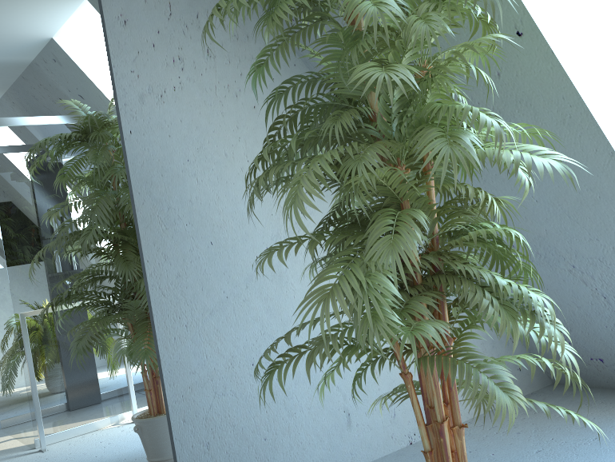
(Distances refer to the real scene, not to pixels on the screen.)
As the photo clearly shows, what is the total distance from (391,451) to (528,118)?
1.61 m

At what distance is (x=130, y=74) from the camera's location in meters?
2.71

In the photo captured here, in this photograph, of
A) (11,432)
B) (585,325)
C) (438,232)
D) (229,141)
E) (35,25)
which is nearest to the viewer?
(438,232)

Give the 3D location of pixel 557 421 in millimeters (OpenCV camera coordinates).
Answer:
(1164, 885, 3275)

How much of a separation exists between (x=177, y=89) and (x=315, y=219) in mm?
811

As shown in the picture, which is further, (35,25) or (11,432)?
(35,25)

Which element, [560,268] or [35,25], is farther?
[560,268]

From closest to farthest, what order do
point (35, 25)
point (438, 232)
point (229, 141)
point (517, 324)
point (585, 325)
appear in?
point (517, 324), point (438, 232), point (35, 25), point (229, 141), point (585, 325)

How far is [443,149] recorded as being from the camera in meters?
1.61

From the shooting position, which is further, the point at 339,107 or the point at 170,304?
the point at 170,304

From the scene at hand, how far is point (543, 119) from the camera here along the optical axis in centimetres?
262

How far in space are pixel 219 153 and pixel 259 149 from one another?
195 mm

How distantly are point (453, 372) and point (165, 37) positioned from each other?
1.77 meters

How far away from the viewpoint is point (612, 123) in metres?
2.54

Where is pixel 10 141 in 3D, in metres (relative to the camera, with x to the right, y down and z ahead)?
(-1.02, -0.31, 2.46)

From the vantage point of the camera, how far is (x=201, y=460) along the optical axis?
8.92 ft

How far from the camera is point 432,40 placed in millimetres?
1940

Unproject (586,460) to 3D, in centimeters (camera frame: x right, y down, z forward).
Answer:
(109, 90, 275)

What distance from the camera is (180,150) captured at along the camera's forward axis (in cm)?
279

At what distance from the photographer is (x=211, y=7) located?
116 inches

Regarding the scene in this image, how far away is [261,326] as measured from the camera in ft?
9.60

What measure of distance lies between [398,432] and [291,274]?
3.04ft

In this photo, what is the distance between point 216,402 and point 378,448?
0.85 meters
